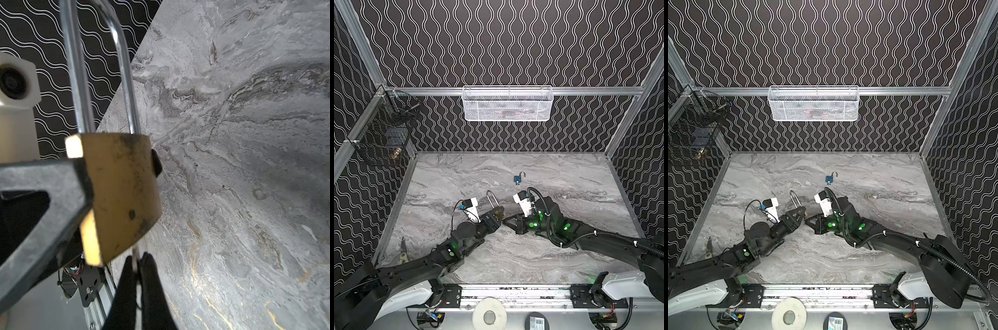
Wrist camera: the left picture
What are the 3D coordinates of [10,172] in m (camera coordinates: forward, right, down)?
(0.061, -0.057, 0.002)

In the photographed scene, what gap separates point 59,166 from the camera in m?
0.057

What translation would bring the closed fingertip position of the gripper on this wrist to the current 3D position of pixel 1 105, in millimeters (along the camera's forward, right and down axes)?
(9, -89, -84)

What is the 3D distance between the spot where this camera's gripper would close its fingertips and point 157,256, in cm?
20.4

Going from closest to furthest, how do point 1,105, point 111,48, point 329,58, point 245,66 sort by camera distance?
point 1,105 → point 329,58 → point 245,66 → point 111,48

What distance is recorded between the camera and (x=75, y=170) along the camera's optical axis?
56 millimetres

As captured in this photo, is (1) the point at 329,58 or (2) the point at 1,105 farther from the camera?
(1) the point at 329,58

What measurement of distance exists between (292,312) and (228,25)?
1.240ft

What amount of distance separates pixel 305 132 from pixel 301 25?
13.6cm

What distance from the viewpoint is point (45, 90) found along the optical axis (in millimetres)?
476

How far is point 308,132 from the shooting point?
0.712 feet

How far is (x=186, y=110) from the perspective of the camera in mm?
335

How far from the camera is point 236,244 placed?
0.737 ft

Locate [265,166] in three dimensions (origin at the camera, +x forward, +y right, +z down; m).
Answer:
(0.232, 0.113, 0.001)

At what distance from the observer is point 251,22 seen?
30.5 centimetres

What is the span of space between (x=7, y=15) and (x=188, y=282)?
624 mm

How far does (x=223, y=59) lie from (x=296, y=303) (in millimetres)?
307

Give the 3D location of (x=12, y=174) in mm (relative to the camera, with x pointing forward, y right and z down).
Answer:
(60, -56, 3)

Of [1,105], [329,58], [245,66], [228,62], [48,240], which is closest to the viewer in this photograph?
[48,240]

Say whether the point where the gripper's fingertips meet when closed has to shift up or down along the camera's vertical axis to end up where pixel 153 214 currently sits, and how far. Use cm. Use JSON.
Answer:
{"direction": "up", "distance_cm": 2.6}

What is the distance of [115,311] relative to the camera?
0.061 m

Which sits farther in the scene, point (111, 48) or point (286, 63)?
point (111, 48)

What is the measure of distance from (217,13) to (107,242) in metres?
0.434

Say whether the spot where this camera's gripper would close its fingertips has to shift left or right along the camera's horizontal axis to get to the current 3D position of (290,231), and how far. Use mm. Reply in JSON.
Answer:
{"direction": "right", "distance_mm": 135}

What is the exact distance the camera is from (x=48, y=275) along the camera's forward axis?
0.101 metres

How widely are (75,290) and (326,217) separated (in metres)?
0.433

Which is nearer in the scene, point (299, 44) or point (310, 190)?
point (310, 190)
